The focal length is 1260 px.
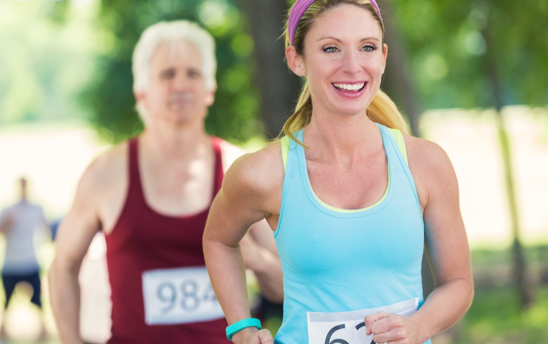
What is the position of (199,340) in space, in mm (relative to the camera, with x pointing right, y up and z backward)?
(-293, -666, -4983)

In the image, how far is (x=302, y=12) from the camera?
323cm

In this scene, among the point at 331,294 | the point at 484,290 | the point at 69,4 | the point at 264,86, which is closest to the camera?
the point at 331,294

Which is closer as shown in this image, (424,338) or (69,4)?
(424,338)

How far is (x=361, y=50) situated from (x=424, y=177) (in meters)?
0.36

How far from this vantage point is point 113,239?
16.6 feet

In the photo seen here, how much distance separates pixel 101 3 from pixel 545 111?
304 inches

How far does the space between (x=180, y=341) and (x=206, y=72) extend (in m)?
1.24

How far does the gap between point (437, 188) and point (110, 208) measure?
2.17 metres

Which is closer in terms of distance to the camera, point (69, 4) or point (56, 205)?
point (69, 4)

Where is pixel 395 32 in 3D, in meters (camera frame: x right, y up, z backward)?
(1.06, 1.22, -11.03)

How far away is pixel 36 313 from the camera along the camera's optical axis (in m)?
17.1

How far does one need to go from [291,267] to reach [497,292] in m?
19.8

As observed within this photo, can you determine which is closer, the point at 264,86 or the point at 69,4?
the point at 264,86

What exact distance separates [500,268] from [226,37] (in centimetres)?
727

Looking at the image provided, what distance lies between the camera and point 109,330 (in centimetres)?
576

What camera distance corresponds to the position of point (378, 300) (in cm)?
310

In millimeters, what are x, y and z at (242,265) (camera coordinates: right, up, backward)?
(-91, -272, -3673)

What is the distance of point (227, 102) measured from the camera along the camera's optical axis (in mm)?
25484

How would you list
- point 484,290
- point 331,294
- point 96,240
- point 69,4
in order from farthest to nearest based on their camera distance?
point 484,290 → point 69,4 → point 96,240 → point 331,294

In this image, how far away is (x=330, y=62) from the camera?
3.12m

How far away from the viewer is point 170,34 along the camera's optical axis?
541 cm

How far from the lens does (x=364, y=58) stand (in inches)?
123
